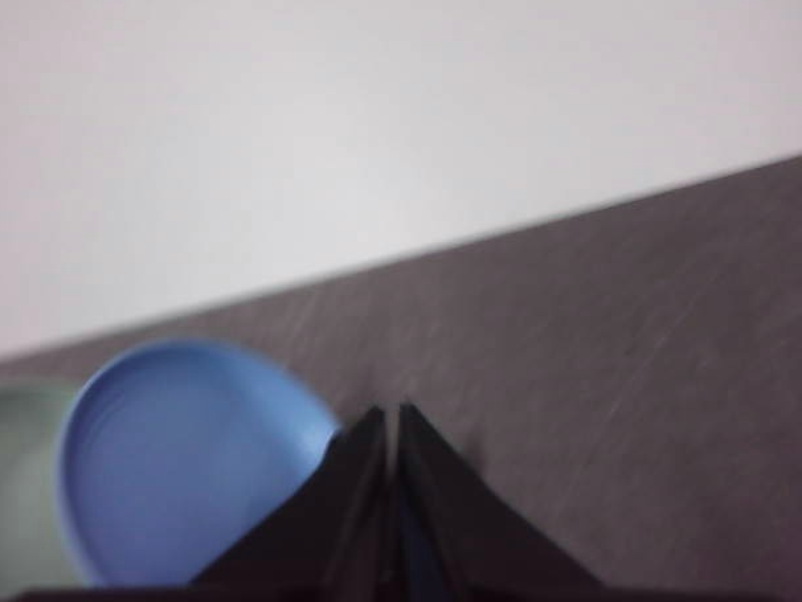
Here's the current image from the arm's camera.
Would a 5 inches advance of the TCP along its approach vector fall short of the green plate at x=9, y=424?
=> yes
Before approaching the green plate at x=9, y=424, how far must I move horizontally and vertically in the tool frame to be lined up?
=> Go 26.0 centimetres left and 16.7 centimetres down.
